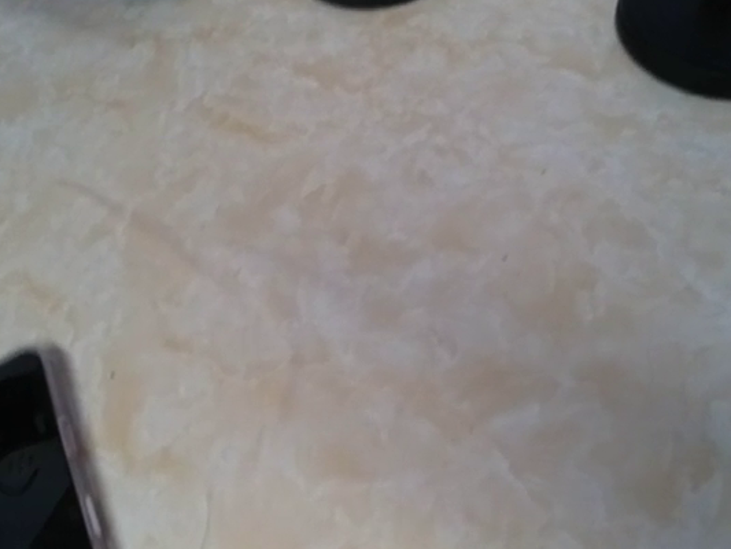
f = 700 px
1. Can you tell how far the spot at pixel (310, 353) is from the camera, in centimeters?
Estimated at 31.6 centimeters.
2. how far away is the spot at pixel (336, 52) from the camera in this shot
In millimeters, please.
Its depth is about 405 millimeters.
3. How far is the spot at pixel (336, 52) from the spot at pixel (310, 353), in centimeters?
About 19.0 centimeters.
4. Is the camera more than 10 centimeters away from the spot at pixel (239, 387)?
Yes
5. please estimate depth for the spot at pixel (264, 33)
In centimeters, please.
Approximately 42.5 centimeters.
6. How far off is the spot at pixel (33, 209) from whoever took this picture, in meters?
0.393 meters, roughly.
